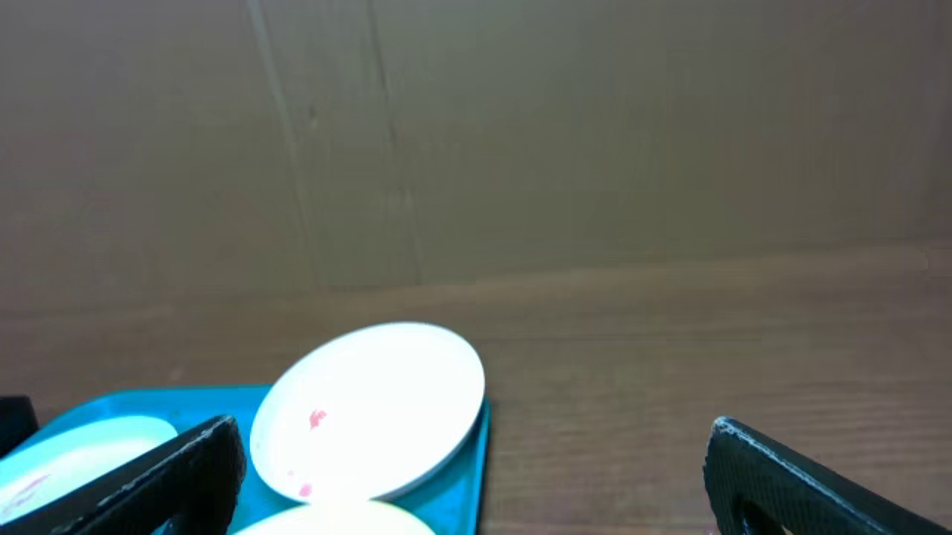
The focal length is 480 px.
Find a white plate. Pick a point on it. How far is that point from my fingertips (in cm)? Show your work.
Where the fingertips would meet: pixel (470, 442), depth: about 9.5 cm
White plate: pixel (372, 404), depth: about 41.2 cm
Ahead = object depth - fingertip depth = 41.2 - 9.5 = 31.7 cm
Right of the fingertips: about -8.5 cm
Down from the fingertips: about 8.4 cm
Total distance = sqrt(ahead^2 + right^2 + down^2) = sqrt(31.7^2 + (-8.5)^2 + 8.4^2) = 33.9 cm
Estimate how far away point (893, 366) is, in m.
0.376
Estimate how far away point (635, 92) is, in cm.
54.1
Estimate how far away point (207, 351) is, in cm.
56.5
